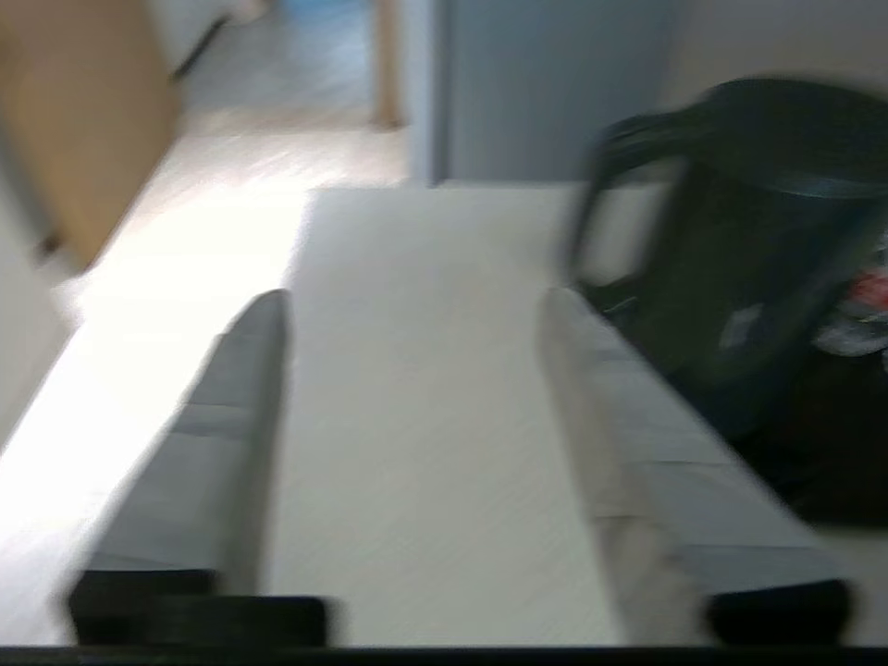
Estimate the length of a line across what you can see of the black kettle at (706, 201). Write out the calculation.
Real span ≈ 17.9 cm
Endpoints: (607, 135), (842, 292)
Span in pixels = √((842 - 607)² + (292 - 135)²) = 283 px
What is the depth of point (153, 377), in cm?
175.3
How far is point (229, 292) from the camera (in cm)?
201.0
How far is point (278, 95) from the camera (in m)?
3.193
